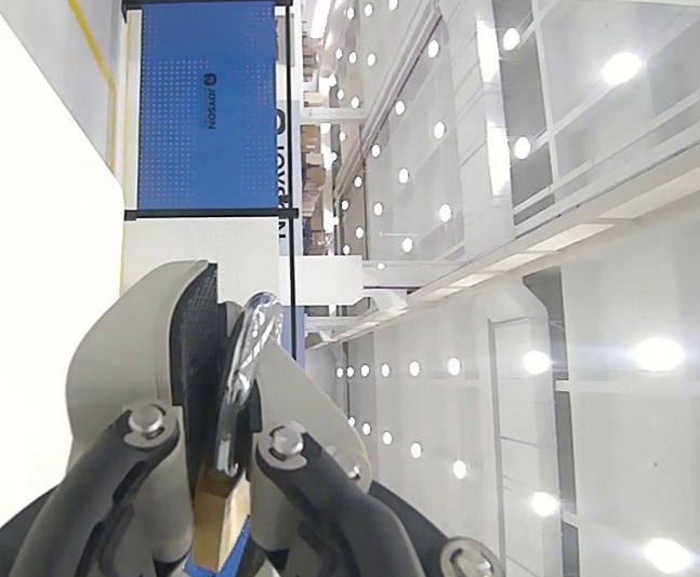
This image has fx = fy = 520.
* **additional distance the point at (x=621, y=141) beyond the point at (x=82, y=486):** 4.11 meters.
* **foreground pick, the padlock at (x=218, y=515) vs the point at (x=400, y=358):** The padlock at (x=218, y=515).
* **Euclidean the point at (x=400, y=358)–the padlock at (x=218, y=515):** 6.79 meters.
